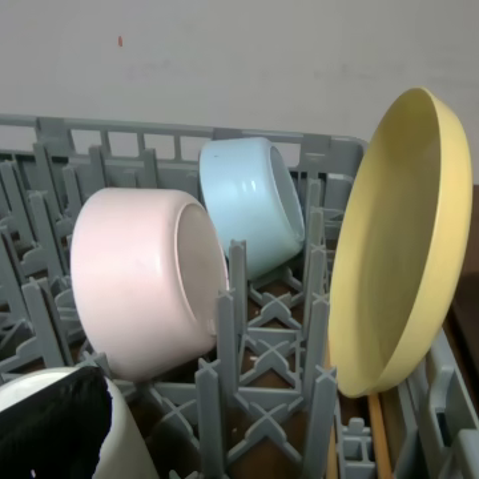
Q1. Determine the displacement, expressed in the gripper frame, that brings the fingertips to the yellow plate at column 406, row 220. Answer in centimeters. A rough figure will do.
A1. 7 cm right, 4 cm down, 19 cm forward

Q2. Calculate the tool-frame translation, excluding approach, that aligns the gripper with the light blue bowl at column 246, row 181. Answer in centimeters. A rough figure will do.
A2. 4 cm left, 3 cm down

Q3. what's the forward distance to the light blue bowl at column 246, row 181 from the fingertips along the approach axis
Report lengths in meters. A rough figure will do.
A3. approx. 0.23 m

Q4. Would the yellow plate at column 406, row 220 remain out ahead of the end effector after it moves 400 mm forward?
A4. no

